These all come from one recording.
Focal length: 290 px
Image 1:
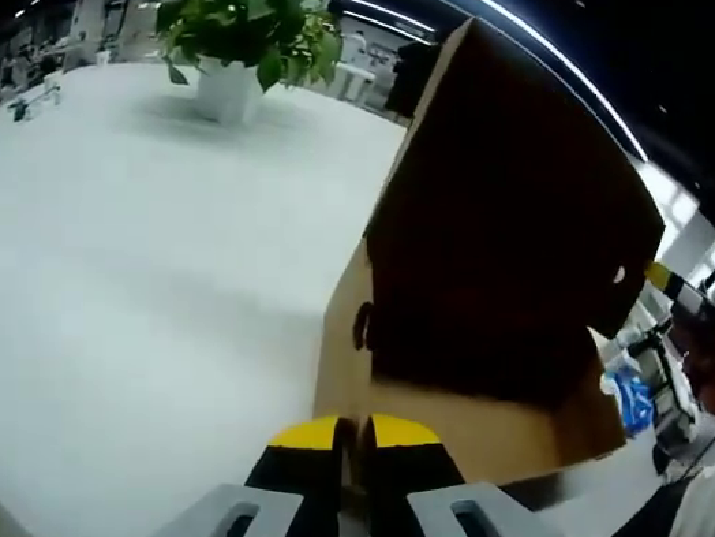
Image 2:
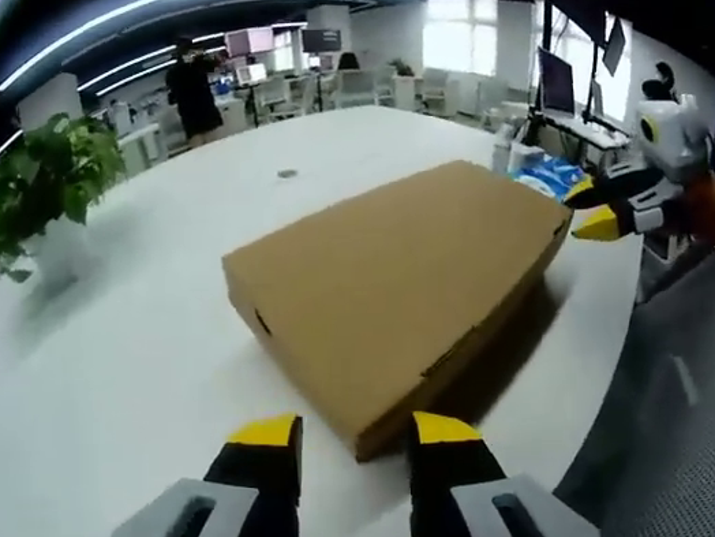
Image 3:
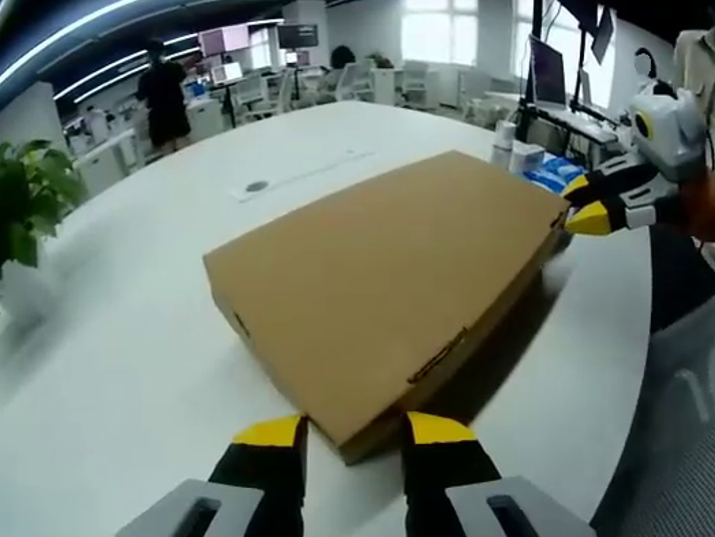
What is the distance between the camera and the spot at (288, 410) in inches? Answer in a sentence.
Relative to the camera, the spot at (288, 410) sits at a depth of 7.4 inches.
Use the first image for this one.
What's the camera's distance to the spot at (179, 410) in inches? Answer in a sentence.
The distance between the camera and the spot at (179, 410) comes out to 5.6 inches.
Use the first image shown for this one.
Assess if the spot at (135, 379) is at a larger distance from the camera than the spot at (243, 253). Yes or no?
No.
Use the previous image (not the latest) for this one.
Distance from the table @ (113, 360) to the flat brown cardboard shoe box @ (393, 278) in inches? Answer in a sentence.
Taking depth into account, the flat brown cardboard shoe box @ (393, 278) and the table @ (113, 360) are 12.2 inches apart.
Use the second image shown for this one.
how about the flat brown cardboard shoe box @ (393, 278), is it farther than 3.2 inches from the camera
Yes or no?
Yes.
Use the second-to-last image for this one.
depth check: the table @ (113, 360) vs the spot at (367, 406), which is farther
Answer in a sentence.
Of the table @ (113, 360) and the spot at (367, 406), the one farther from the camera is the table @ (113, 360).
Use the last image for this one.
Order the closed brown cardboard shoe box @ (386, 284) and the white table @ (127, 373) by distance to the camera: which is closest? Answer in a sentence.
Comparing the closed brown cardboard shoe box @ (386, 284) and the white table @ (127, 373), the smaller distance from the camera belongs to the closed brown cardboard shoe box.
